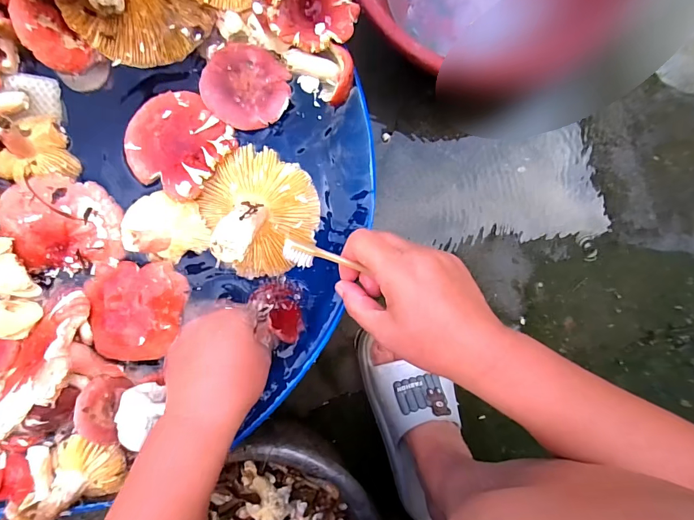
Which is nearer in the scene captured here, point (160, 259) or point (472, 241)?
point (160, 259)

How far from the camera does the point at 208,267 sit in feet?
1.144

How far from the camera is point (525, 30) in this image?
54.6 cm

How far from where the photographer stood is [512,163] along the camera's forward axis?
0.573 m

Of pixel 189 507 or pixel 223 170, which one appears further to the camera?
pixel 223 170

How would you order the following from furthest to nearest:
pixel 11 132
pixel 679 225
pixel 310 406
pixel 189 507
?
pixel 679 225
pixel 310 406
pixel 11 132
pixel 189 507

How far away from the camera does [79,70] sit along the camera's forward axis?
332mm

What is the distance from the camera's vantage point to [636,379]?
59.0cm

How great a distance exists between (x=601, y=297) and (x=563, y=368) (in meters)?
0.398

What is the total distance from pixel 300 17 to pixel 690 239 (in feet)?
2.133

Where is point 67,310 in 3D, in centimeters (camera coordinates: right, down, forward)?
(-22.4, 4.0, 31.7)

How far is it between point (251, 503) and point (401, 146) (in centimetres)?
50.9

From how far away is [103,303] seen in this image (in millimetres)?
329

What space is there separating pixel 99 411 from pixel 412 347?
26.0 centimetres

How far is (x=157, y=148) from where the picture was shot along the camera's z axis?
33.2cm

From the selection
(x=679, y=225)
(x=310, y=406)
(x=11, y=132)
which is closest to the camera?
(x=11, y=132)

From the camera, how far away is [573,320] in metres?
0.586

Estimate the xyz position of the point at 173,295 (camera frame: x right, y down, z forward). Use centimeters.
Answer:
(-14.6, 3.0, 33.3)

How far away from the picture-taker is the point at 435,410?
483 millimetres

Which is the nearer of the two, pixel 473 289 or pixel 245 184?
pixel 473 289

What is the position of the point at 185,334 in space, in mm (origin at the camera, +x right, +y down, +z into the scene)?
(-135, 63, 333)

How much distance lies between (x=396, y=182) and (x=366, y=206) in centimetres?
23.0

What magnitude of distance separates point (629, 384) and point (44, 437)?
2.362 ft
